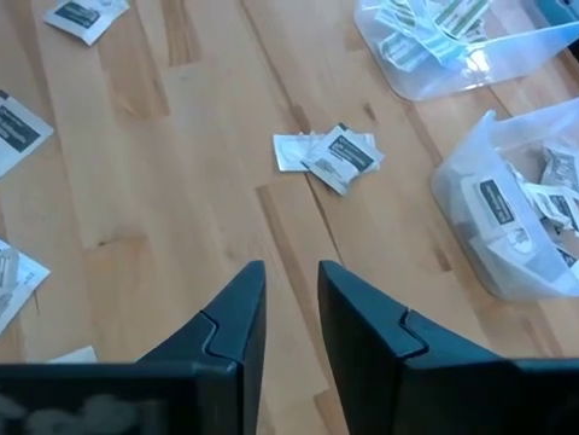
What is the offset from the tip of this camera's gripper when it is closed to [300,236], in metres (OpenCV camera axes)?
(0.005, -0.003, 0.194)

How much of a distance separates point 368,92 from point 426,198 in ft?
0.369

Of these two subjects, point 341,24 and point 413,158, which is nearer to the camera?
point 413,158

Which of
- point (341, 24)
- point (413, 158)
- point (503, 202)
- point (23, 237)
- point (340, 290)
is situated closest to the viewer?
point (340, 290)

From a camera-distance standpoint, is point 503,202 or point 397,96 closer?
point 503,202

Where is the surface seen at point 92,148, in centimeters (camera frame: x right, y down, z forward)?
(-15.0, -5.3, 28.9)

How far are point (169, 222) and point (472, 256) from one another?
0.788 ft

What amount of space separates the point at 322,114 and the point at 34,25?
0.257 m

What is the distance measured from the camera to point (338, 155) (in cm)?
33.3

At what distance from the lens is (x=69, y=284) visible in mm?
252

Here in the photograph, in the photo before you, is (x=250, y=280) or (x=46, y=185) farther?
(x=46, y=185)

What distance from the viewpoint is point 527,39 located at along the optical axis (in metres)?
0.338

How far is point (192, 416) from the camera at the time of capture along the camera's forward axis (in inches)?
1.33

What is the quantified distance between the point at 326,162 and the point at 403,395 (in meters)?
0.276

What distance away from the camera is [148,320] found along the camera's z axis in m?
0.256

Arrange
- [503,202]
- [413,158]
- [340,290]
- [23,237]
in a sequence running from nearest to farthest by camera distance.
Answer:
[340,290] < [23,237] < [503,202] < [413,158]

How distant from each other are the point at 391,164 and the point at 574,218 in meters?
0.158

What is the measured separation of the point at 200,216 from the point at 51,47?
0.194 metres

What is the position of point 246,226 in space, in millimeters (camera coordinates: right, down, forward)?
(-33, 7, 296)

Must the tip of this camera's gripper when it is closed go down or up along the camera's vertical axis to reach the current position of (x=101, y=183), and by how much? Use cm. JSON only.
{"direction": "up", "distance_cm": 4.3}

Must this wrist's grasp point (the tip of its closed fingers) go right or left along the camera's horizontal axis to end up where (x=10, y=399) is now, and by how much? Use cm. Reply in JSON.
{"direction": "left", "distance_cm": 2.7}

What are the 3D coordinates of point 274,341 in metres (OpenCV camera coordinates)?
(-0.011, 0.085, 0.271)

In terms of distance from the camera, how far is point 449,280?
31.9cm

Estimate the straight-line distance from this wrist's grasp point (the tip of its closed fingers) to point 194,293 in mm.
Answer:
178

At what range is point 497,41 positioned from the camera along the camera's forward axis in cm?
32.1

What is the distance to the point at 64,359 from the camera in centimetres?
23.5

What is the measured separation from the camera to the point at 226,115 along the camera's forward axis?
326 mm
